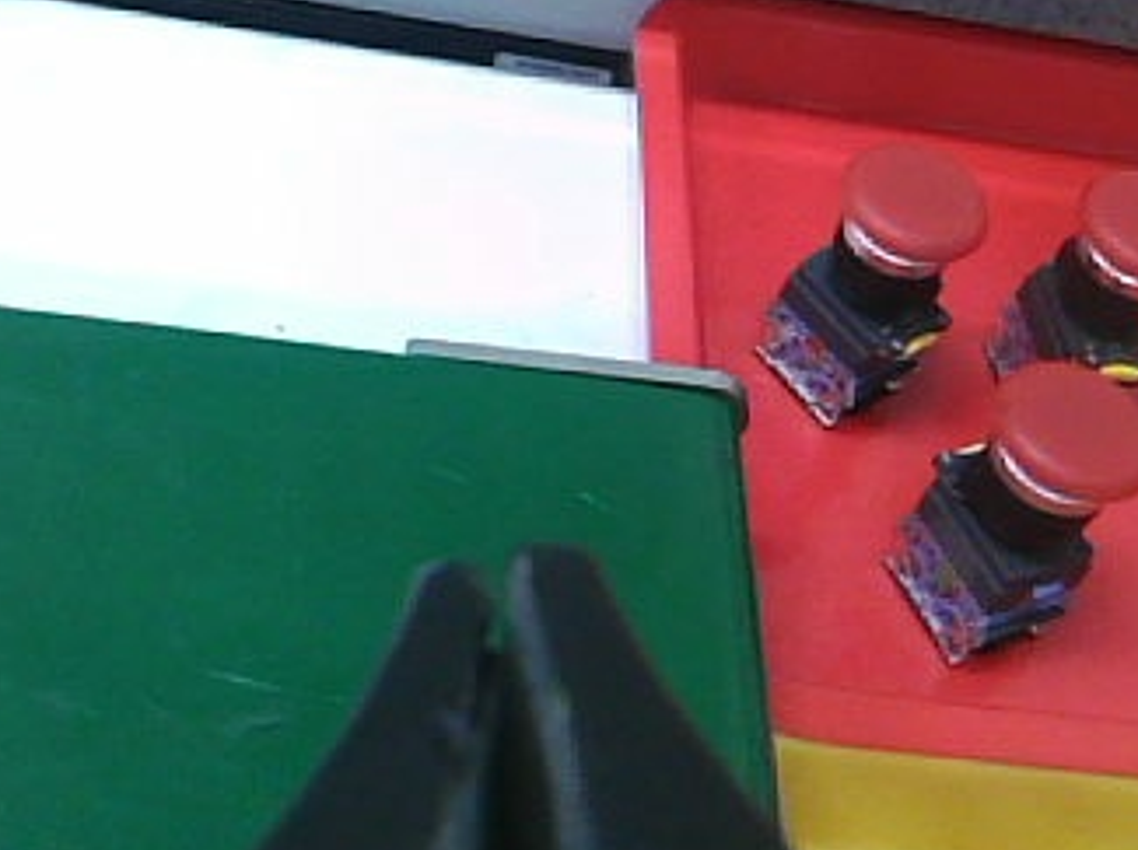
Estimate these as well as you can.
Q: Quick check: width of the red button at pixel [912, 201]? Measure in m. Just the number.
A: 0.036
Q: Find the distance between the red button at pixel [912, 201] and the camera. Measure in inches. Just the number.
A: 16.9
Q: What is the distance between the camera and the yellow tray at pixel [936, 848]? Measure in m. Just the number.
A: 0.393
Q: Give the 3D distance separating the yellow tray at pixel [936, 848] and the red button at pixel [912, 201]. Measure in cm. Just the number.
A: 15.2
